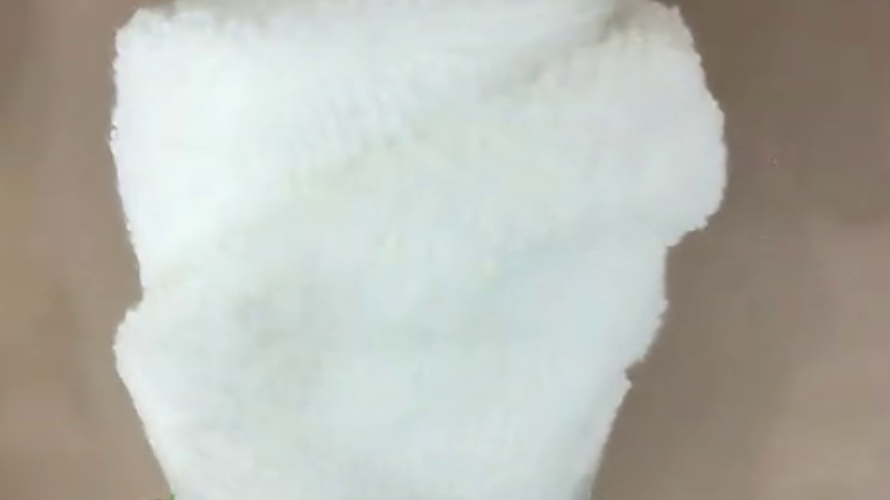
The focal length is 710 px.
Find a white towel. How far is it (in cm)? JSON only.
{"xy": [415, 152], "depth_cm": 6.8}
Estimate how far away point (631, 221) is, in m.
0.075
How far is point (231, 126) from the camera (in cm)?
6.9
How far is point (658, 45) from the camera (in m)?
0.071
